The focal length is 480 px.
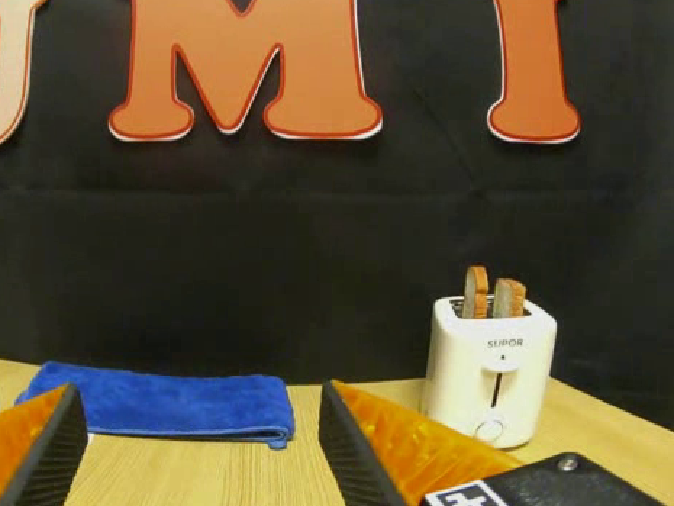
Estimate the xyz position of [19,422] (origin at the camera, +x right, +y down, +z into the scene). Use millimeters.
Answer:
(-86, 62, 104)

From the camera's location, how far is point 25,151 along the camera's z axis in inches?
21.42

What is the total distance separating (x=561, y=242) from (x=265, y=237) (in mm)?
432

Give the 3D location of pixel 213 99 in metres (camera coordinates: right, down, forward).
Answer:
(-0.153, -0.225, 0.551)

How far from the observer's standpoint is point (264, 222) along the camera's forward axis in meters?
0.60

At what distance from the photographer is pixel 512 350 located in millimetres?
420

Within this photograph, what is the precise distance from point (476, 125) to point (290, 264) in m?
0.33

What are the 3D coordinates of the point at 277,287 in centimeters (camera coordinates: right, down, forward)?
(-7.8, 5.3, 61.8)

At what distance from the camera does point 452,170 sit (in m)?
0.60

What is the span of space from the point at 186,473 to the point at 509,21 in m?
0.74

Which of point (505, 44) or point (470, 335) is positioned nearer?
point (470, 335)

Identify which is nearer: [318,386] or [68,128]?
[68,128]

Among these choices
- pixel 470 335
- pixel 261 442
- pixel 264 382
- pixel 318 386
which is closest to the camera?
pixel 470 335

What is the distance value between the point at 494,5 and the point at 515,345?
49.9 cm

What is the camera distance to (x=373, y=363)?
0.66 metres

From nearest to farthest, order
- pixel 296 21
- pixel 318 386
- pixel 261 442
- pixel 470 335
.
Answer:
pixel 470 335 < pixel 261 442 < pixel 296 21 < pixel 318 386

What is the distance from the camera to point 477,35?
1.836ft

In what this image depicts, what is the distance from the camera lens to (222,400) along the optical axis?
54.6 cm

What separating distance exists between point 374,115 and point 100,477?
1.856 feet

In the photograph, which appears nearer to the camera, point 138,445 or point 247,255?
point 138,445

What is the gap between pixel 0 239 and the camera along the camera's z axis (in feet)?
1.86

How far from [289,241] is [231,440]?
292 mm

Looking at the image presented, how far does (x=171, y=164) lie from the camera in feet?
1.87
